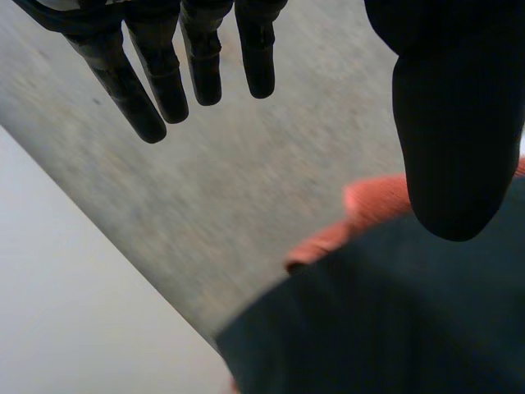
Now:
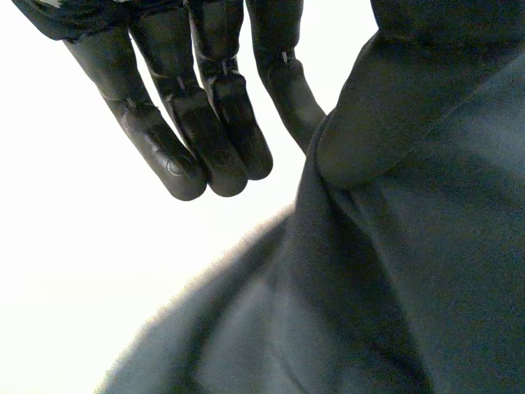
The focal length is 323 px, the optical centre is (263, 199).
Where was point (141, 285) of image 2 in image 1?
[282, 210]
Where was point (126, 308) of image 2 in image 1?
[263, 227]
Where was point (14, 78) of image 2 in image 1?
out of view
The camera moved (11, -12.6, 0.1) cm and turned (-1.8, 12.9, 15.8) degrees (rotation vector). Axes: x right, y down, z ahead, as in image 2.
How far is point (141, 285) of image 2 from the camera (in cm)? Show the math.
Match in image 1: (282, 210)
Lens distortion: small
Without the rotation = (282, 210) rotated by (1.8, -12.9, -15.8) degrees = (211, 204)
Parallax in y = 204 - 285 = -81 px
Pixels from centre = 204 - 199 = 5 px
Depth = (focal length * move down - pixels from centre * move ahead) / parallax = (323 * (-12.6) - 5 * 0.1) / (-81) = (-4069.8 - 0.5) / (-81) = -4070.3 / (-81) = 50.3 cm
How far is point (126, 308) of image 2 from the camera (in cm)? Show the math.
Match in image 1: (263, 227)
Lens distortion: small
Without the rotation = (263, 227) rotated by (1.8, -12.9, -15.8) degrees = (197, 226)
Parallax in y = 226 - 308 = -82 px
Pixels from centre = 226 - 199 = 27 px
Depth = (focal length * move down - pixels from centre * move ahead) / parallax = (323 * (-12.6) - 27 * 0.1) / (-82) = (-4069.8 - 2.7) / (-82) = -4072.5 / (-82) = 49.7 cm
